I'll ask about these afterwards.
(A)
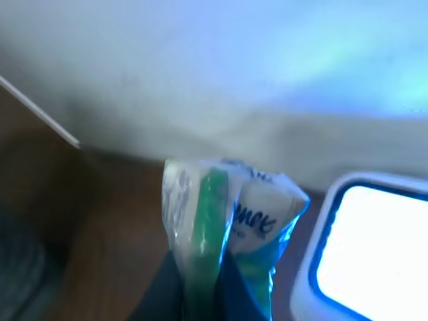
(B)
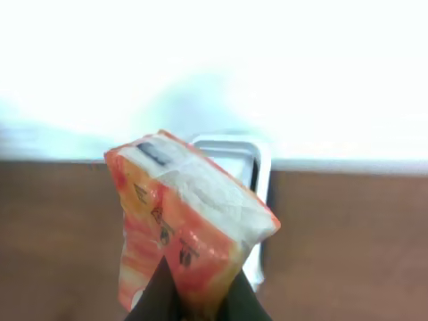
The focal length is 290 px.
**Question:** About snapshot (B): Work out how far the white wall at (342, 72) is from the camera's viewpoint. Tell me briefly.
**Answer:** Looks like 23.9 centimetres.

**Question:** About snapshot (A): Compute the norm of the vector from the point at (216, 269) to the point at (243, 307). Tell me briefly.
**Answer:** Roughly 1.8 centimetres.

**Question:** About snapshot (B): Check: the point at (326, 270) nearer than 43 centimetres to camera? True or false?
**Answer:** true

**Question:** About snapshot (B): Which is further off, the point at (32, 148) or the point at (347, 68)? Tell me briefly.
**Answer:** the point at (32, 148)

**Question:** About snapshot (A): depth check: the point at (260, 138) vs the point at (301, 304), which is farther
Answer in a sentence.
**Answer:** That would be the point at (260, 138).

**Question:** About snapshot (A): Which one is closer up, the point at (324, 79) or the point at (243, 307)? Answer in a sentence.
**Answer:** It's the point at (243, 307).

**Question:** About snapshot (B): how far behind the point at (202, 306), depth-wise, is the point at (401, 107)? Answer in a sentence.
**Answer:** The gap is 18.9 centimetres.

